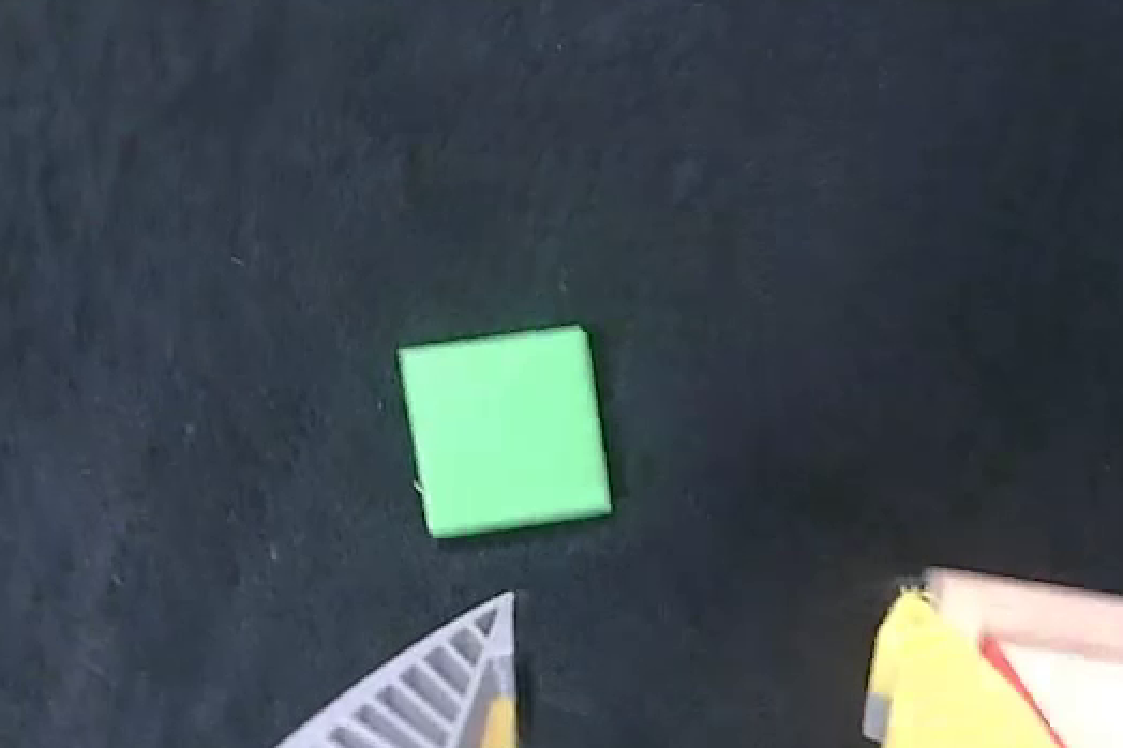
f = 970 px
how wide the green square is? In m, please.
0.034 m

